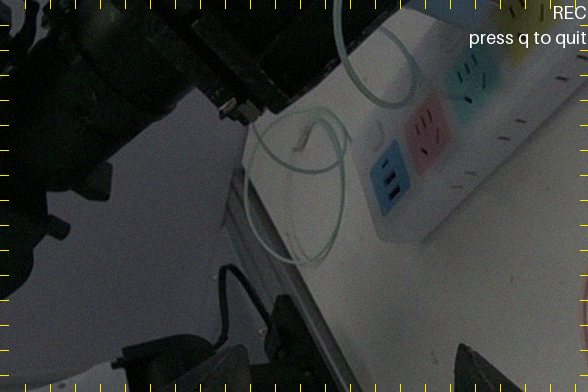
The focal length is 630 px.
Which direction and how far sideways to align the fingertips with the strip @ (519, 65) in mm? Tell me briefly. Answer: My estimate is 69 mm to the right.
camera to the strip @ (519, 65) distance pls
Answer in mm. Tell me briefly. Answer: Approximately 274 mm.
